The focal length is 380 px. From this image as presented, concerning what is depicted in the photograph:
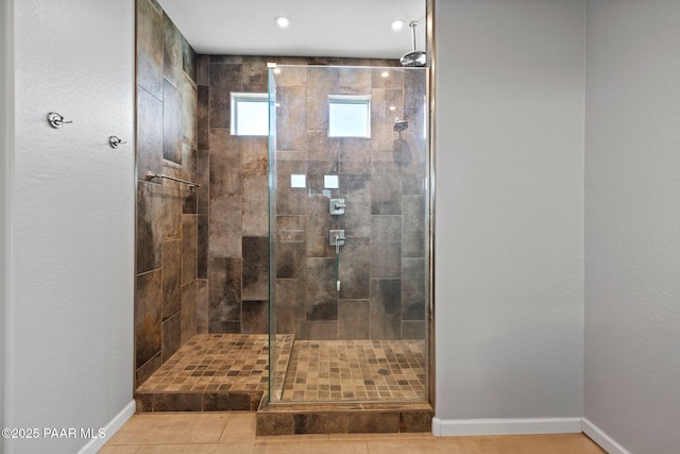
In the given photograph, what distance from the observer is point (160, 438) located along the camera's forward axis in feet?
6.45

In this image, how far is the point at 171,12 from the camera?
103 inches

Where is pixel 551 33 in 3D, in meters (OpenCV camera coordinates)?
(1.15, -1.05, 2.05)

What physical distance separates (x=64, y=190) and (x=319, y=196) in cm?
116

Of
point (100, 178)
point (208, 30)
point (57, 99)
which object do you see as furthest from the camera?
point (208, 30)

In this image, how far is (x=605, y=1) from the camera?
6.24 ft

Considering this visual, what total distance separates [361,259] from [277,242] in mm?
483

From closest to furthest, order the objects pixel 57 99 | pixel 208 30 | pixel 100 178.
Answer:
pixel 57 99 < pixel 100 178 < pixel 208 30

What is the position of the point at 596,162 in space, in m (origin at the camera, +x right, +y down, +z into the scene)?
(1.33, -0.34, 1.96)

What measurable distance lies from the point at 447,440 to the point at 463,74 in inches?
76.1

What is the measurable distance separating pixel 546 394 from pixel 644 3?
196 cm

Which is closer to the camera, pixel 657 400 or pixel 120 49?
pixel 657 400

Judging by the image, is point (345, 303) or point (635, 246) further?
point (345, 303)

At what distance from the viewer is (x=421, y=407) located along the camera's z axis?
206 centimetres

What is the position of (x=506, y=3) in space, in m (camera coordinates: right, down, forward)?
(0.89, -1.20, 2.03)

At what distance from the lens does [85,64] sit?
1.73 metres

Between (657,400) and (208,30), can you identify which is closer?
(657,400)

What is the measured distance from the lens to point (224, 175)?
335cm

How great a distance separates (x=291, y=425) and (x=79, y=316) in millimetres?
1166

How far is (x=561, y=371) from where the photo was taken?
207 cm

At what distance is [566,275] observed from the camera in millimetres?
2064

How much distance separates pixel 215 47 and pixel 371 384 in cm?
289

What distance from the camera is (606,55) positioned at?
6.23ft
